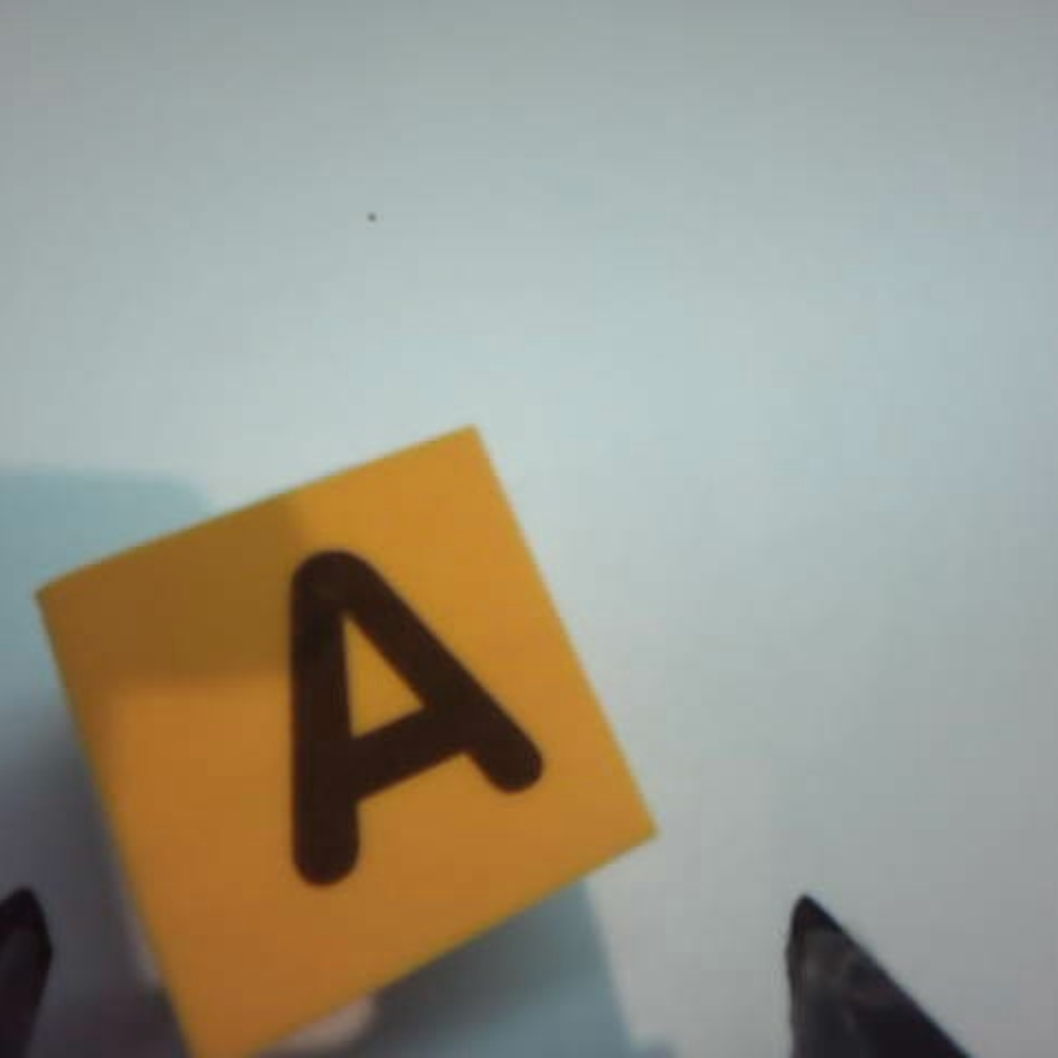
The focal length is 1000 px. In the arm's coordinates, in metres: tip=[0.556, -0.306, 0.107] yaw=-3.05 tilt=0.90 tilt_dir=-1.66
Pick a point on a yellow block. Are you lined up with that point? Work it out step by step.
Yellow block: at (347, 735)
Spot straight below the gripper: (410, 932)
Gap right in the image ~ -0.008 m
Gap up in the image ~ 0.018 m
Image right, in the arm's axes = (cos(yaw), sin(yaw)) = (cos(-3.05), sin(-3.05)) = (-0.996, -0.091)
Image up, in the arm's axes = (-sin(yaw), cos(yaw)) = (0.091, -0.996)
Move = gap right * image right + gap up * image up = -0.008 * (-0.996, -0.091) + 0.018 * (0.091, -0.996) = (0.010, -0.017) m
Target = tip + move = (0.556, -0.306) + (0.010, -0.017) = (0.566, -0.323) m
Distance to move = sqrt(0.010**2 + (-0.017)**2) = 0.01972 m
Lined up (within 0.02 m)? 0.01972 < 0.02, so yes
